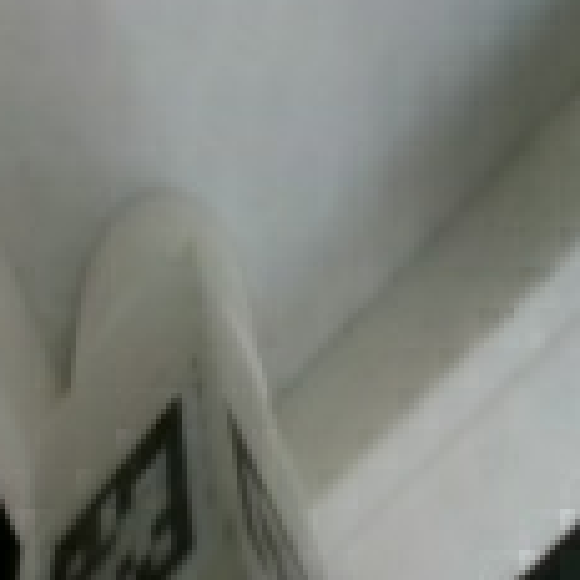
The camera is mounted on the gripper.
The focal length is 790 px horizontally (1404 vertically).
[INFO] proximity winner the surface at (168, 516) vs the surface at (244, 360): the surface at (168, 516)
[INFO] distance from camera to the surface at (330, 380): 15.7 cm
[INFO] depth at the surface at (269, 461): 11.8 cm
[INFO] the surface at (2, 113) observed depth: 14.1 cm
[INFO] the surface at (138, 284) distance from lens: 12.9 cm
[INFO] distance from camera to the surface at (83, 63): 14.2 cm
